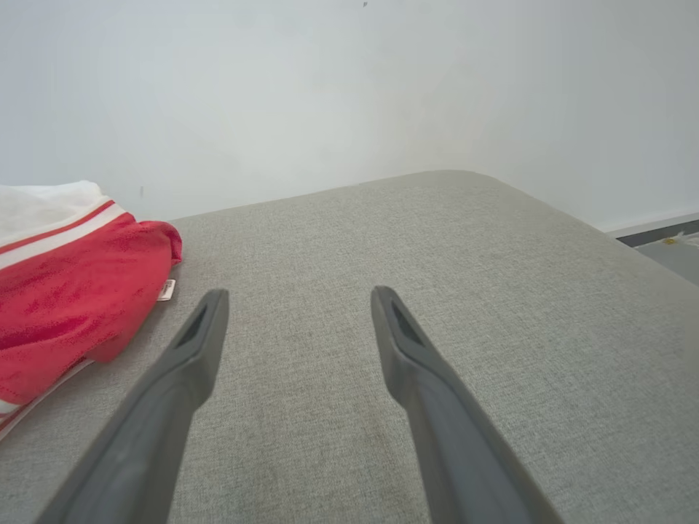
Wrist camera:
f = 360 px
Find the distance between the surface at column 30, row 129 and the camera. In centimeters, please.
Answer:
46.0 centimeters
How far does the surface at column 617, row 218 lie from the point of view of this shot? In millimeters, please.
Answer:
814 millimeters
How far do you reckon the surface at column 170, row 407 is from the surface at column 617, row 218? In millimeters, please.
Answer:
971 millimeters
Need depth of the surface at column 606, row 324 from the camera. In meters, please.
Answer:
0.224 meters
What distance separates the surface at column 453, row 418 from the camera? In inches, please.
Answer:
2.7 inches
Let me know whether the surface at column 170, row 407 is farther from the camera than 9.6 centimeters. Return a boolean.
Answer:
false
